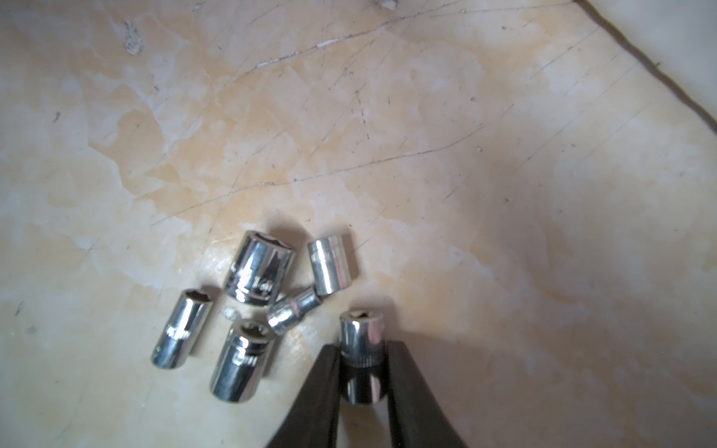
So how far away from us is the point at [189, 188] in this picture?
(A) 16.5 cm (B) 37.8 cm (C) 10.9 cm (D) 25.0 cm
C

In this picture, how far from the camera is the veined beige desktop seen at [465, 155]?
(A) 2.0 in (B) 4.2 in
B

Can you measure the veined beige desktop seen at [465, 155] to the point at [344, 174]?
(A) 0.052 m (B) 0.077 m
A

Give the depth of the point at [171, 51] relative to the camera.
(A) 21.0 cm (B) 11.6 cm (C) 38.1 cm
B

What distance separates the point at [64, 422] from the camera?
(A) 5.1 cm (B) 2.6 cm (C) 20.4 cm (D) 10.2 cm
D

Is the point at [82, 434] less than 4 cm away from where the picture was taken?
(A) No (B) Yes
A

